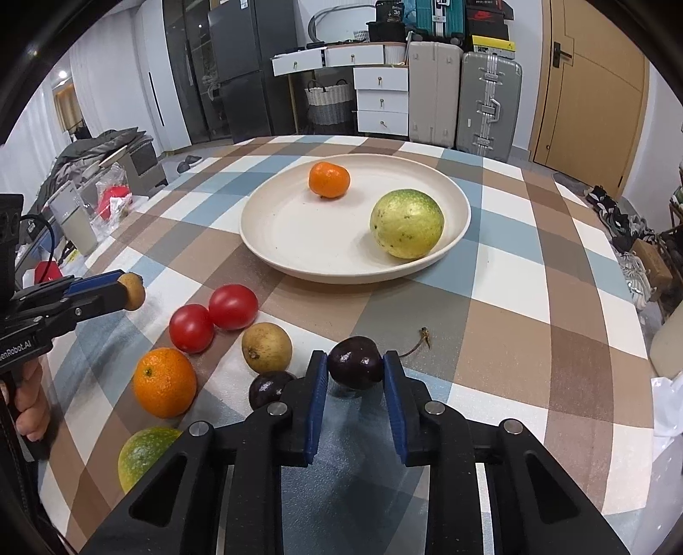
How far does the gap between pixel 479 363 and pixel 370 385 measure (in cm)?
6.6

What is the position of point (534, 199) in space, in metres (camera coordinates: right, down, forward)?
(0.217, -0.115, 0.245)

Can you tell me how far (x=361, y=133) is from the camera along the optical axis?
1.523 m

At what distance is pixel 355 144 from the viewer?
35.8 cm

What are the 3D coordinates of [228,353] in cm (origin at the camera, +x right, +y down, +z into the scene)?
(-7.6, 3.5, 14.3)

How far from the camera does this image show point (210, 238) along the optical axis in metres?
0.221

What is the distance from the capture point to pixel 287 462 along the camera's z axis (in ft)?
0.201

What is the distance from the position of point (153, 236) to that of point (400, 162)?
0.296 metres

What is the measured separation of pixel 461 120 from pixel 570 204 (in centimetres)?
130.1

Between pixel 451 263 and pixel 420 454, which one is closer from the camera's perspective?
pixel 420 454

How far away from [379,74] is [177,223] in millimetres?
1520

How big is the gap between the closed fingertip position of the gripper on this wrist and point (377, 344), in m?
0.021

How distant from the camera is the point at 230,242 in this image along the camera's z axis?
0.698ft

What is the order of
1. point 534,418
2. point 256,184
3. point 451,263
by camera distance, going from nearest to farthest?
point 534,418
point 451,263
point 256,184

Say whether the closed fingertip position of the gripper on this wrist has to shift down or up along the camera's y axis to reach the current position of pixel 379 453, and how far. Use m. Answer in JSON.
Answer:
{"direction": "down", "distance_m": 0.037}

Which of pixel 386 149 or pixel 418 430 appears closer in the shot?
pixel 418 430

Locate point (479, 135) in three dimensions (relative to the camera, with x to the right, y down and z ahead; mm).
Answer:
(706, -903, 1152)

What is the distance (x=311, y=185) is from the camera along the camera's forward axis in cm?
22.7

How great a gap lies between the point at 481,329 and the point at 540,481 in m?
0.108

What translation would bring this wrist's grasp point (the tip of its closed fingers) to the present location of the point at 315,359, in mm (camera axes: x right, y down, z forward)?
(-17, -10, -25)

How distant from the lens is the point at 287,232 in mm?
211

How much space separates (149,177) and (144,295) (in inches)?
67.65

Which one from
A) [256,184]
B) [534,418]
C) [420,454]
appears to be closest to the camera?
[420,454]

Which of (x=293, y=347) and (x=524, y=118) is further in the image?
(x=524, y=118)

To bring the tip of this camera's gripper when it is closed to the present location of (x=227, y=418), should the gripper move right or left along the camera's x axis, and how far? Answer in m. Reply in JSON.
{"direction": "left", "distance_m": 0.069}

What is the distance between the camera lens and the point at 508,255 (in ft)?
0.602

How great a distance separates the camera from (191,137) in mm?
1964
